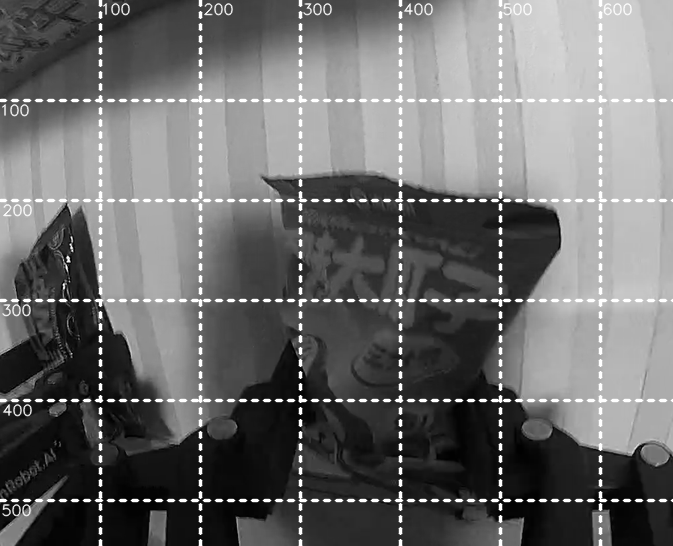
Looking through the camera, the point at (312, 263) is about 0.08 m away.
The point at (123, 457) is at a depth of 0.07 m.
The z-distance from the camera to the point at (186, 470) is 0.07 m.
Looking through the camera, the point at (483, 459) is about 0.07 m away.
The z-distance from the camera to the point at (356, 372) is 0.09 m.
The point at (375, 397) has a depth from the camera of 0.09 m.
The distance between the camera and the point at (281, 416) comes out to 0.09 m.
